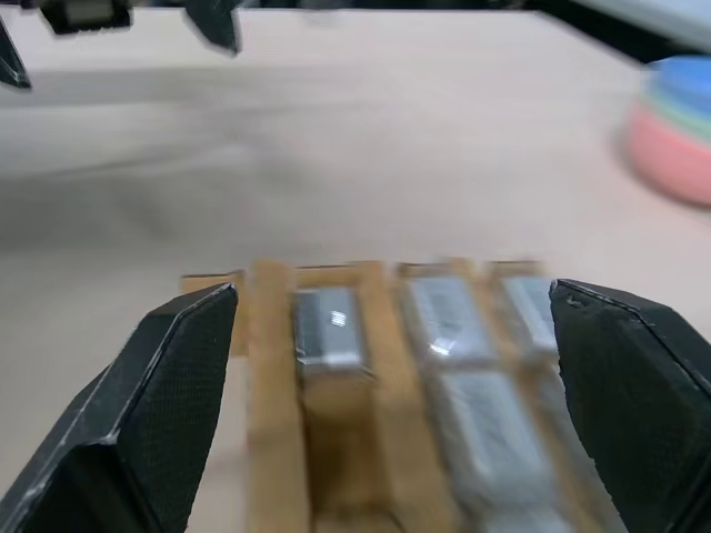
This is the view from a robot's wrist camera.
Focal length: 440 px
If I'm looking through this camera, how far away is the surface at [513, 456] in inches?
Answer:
about 5.4 inches
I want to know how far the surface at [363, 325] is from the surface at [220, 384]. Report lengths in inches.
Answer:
about 3.7 inches
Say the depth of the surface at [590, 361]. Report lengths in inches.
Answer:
about 3.2 inches
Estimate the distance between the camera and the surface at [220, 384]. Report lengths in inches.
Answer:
about 3.4 inches
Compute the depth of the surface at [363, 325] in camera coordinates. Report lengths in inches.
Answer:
about 6.9 inches
